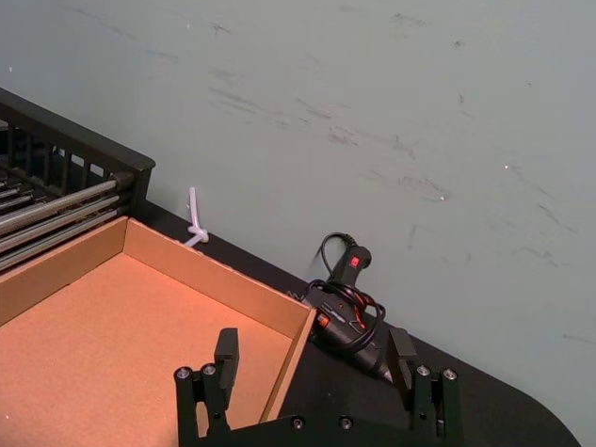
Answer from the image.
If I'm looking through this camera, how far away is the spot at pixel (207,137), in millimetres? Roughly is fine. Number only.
422
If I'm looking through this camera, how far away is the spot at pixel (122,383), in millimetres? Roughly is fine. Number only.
251
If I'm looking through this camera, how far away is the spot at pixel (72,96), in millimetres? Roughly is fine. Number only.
462
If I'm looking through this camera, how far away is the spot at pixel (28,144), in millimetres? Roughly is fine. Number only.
365
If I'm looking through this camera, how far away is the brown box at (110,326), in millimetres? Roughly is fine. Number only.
288
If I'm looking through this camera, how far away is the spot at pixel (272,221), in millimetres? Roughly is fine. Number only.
434
